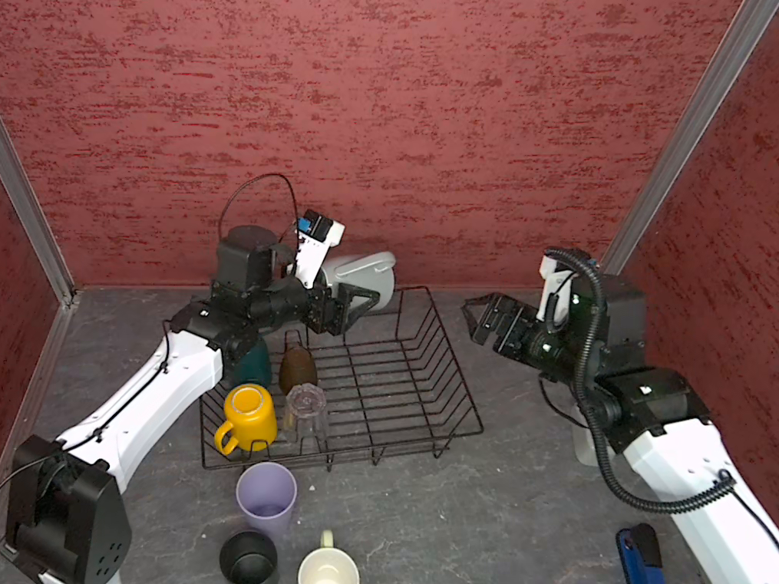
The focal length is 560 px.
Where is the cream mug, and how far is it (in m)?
(329, 579), 0.827 m
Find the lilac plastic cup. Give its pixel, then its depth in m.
(267, 490), 0.832 m
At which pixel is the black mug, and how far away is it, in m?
(249, 562), 0.842 m
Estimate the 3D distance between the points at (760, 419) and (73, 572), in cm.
95.1
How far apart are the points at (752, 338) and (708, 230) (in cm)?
21.4
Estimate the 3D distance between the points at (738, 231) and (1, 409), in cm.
129.3
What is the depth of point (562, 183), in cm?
106.4
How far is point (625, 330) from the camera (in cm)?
53.7
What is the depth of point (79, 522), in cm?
45.9
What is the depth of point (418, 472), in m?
0.967
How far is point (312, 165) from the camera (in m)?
1.024
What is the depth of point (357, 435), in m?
0.999
